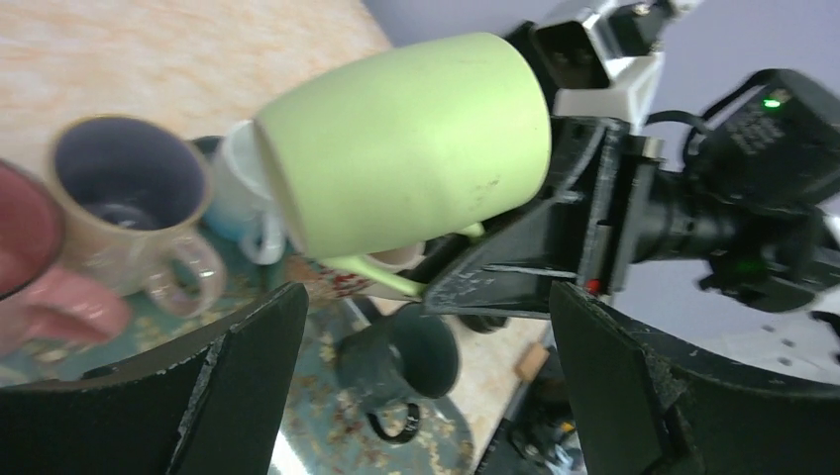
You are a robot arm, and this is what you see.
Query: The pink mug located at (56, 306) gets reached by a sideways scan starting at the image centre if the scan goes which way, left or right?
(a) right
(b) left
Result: b
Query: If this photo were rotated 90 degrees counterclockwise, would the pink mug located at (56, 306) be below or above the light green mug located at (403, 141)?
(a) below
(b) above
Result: a
